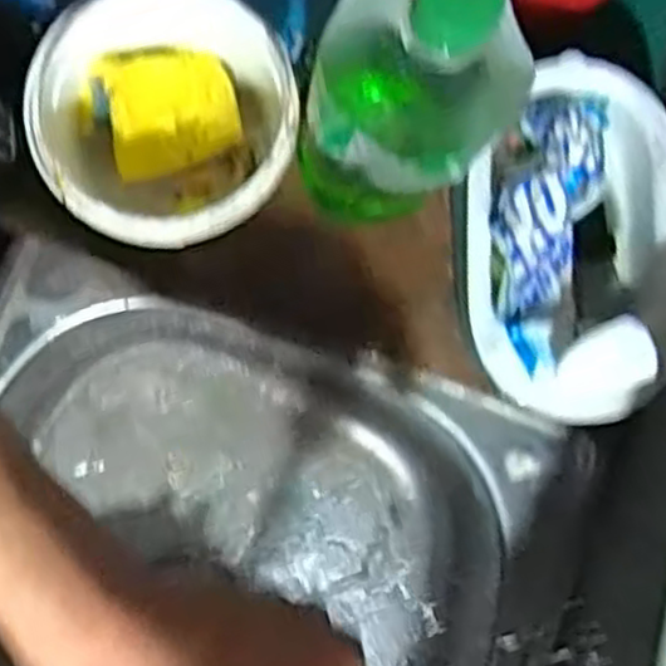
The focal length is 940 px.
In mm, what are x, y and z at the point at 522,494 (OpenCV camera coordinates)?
(113, 96, 600)

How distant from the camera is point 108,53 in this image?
0.50m

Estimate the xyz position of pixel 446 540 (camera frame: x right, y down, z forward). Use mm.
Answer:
(85, 157, 754)

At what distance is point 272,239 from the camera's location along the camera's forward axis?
612 millimetres

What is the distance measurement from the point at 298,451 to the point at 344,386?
61 millimetres

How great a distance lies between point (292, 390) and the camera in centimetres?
71.7

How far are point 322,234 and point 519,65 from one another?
0.24 m

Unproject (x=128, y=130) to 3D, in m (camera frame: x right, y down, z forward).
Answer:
(-0.114, -0.113, 0.505)

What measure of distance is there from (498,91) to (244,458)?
0.40 metres

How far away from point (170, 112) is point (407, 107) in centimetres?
16.4

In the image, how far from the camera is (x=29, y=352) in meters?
0.58

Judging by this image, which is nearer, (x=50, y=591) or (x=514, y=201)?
(x=50, y=591)

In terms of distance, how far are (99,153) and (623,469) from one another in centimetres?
36.5

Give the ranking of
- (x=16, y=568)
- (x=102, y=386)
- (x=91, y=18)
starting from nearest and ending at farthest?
(x=16, y=568)
(x=91, y=18)
(x=102, y=386)

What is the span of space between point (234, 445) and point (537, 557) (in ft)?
0.77

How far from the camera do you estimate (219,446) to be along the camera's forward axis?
0.71 m

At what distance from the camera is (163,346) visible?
0.71 m

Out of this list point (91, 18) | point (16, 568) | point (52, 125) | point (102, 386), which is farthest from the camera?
point (102, 386)

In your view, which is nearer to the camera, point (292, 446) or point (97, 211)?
point (97, 211)

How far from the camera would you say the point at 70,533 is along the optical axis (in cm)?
32.1

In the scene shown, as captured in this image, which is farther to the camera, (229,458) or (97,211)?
(229,458)

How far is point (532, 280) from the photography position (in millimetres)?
491

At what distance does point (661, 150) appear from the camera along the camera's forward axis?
52.2cm
